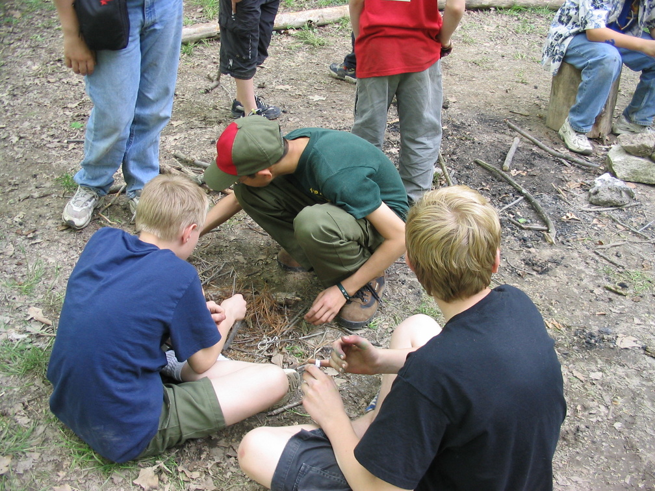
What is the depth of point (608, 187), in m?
3.850
